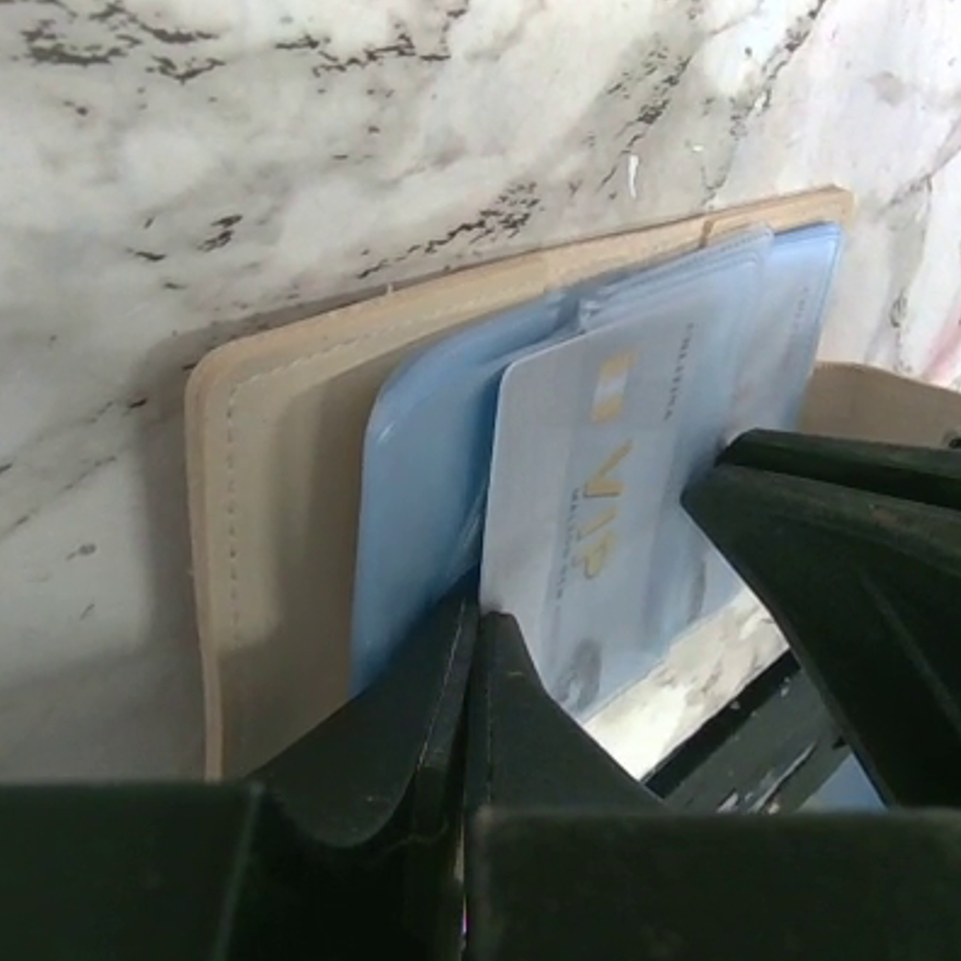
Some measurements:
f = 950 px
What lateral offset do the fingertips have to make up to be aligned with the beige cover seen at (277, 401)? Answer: 19 mm left, approximately.
